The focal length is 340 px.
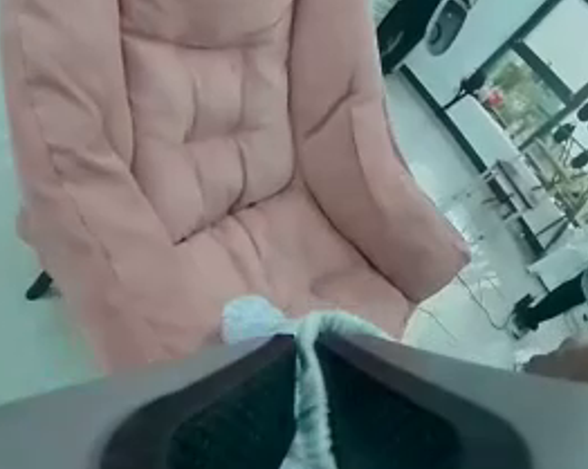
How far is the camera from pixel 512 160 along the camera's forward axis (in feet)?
8.63

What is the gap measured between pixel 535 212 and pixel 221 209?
9.671 ft

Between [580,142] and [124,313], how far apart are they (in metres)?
3.62

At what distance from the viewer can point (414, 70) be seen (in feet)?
10.87

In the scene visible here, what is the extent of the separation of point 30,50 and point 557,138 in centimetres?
365.2

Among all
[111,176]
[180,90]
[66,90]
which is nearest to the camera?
[66,90]

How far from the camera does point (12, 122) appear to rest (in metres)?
0.18

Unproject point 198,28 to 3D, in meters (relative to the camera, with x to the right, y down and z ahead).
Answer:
(-0.128, -0.267, 0.379)

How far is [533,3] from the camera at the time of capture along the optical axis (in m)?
2.33

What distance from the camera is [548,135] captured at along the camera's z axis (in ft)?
8.62

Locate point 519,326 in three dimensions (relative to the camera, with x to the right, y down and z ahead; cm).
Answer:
(130.3, 58.0, 177.4)

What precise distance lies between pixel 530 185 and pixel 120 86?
10.035ft

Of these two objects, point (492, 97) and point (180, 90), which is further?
point (492, 97)

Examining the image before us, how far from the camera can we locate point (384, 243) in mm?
626

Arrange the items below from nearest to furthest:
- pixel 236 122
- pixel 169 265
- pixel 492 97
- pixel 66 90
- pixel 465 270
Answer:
pixel 66 90 < pixel 169 265 < pixel 236 122 < pixel 465 270 < pixel 492 97

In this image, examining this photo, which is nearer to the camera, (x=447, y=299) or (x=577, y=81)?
(x=447, y=299)

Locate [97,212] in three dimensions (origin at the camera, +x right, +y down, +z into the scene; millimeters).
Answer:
(-146, -13, 232)

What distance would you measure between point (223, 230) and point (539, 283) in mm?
2653

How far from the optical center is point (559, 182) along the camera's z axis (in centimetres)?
242.4

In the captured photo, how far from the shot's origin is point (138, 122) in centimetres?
37.3

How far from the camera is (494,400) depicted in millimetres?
70

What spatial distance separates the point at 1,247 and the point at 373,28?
97.9cm

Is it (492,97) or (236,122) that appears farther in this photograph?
(492,97)
